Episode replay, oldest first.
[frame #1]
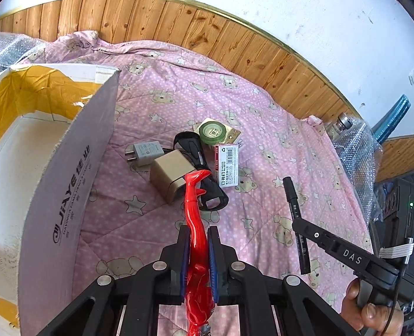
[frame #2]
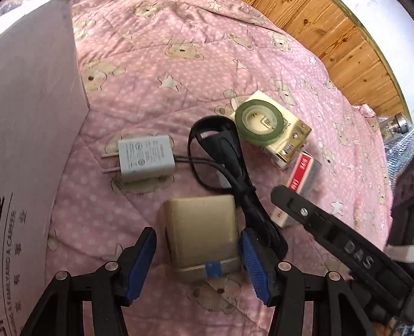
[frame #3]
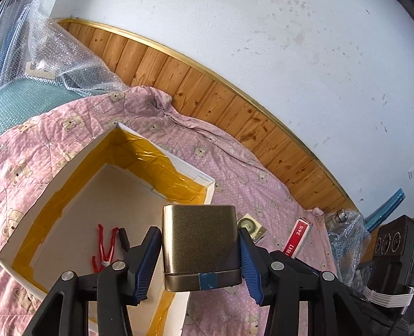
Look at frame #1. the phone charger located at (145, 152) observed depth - 0.26 m
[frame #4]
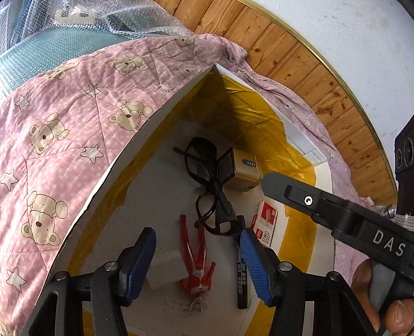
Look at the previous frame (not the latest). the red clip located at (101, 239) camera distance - 0.26 m
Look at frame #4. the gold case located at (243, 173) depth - 0.24 m
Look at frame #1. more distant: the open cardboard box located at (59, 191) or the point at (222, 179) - the point at (222, 179)
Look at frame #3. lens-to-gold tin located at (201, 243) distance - 0.10 m
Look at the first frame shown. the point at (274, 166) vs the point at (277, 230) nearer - the point at (277, 230)
